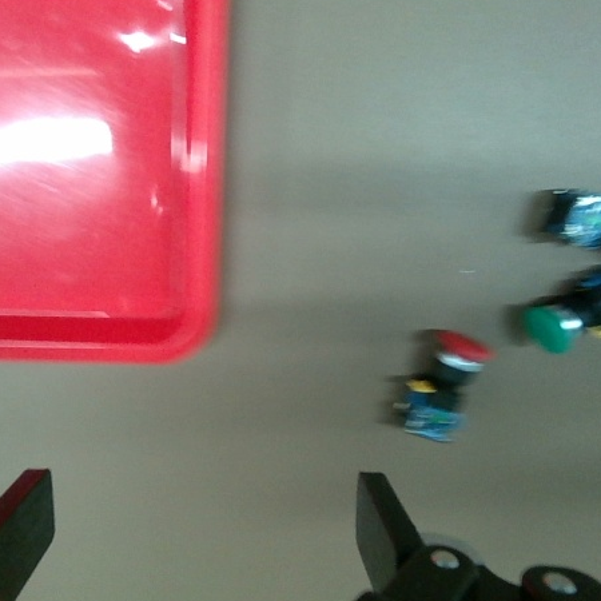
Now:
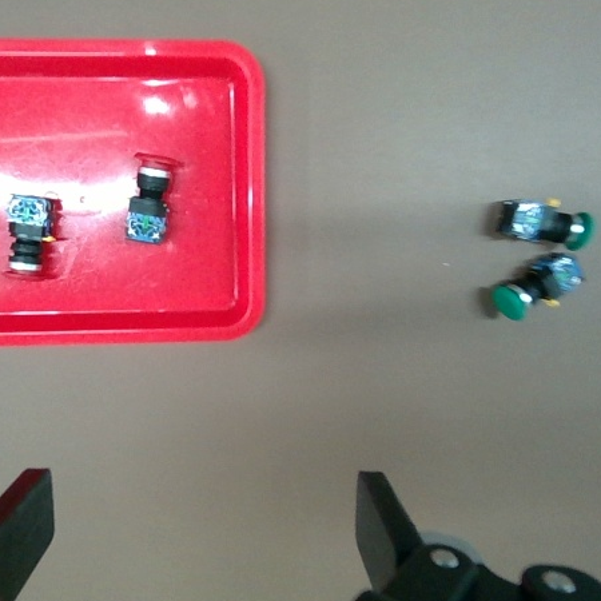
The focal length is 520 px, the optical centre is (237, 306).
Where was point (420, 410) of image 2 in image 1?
[416, 459]
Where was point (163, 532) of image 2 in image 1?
[75, 595]
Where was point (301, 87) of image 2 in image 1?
[284, 6]
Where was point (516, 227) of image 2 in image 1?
[569, 229]
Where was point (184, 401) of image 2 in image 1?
[105, 435]
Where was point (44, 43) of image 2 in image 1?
out of view
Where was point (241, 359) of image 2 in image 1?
[182, 385]
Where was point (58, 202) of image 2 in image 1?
out of view
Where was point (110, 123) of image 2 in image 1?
[1, 42]
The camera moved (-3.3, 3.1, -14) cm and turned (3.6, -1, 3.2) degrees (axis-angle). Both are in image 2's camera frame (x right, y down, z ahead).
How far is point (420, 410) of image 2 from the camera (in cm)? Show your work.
Same point in image 1: (416, 459)
Lens distortion: small
Without the rotation = (416, 459) rotated by (-3.6, 1, -3.2) degrees = (439, 485)
Parallax in y = 485 - 410 = 75 px
Pixels from centre = 485 - 306 = 179 px
Depth = (focal length * move down - pixels from centre * move ahead) / parallax = (520 * 3.1 - 179 * (-14)) / 75 = (1612 - (-2506)) / 75 = 4118 / 75 = 54.9 cm
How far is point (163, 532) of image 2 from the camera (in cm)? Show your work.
Same point in image 1: (75, 595)
Lens distortion: small
Without the rotation = (75, 595) rotated by (-3.6, 1, -3.2) degrees = (97, 647)
Parallax in y = 647 - 532 = 115 px
Pixels from centre = 647 - 306 = 341 px
Depth = (focal length * move down - pixels from centre * move ahead) / parallax = (520 * 3.1 - 341 * (-14)) / 115 = (1612 - (-4774)) / 115 = 6386 / 115 = 55.5 cm
